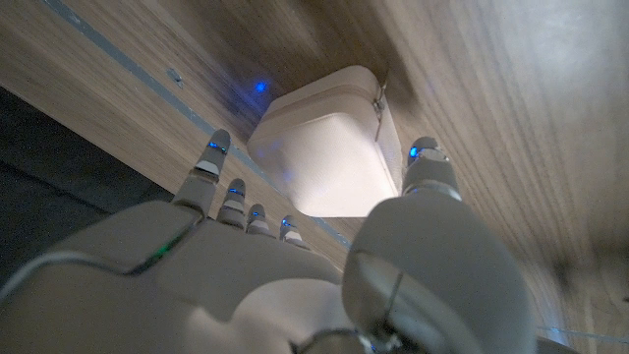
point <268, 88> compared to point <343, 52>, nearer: point <343, 52>
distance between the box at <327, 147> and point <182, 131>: 0.21 m
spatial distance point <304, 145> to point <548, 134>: 0.15 m
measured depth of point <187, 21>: 0.15 m
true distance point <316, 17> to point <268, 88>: 0.06 m
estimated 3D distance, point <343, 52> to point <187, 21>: 0.11 m
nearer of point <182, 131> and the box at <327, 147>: the box at <327, 147>
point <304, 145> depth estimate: 0.14 m
